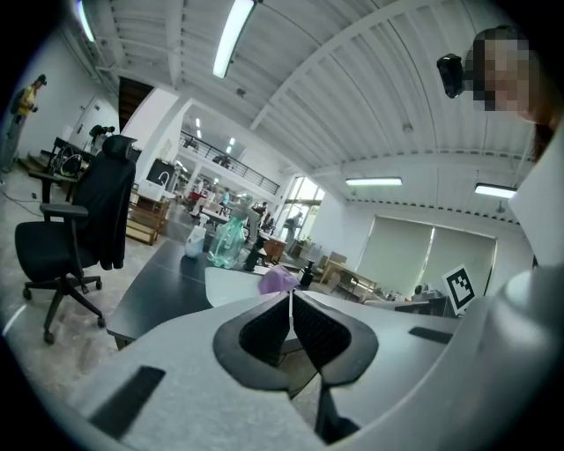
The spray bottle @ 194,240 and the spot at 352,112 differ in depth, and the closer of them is the spray bottle @ 194,240.
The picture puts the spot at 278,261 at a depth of 3.1 metres.
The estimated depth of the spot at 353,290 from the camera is 3.0 metres.
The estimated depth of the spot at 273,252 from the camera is 3.0 metres.
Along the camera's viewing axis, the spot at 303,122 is 2.0 metres out.
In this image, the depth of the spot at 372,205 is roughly 3.7 metres.
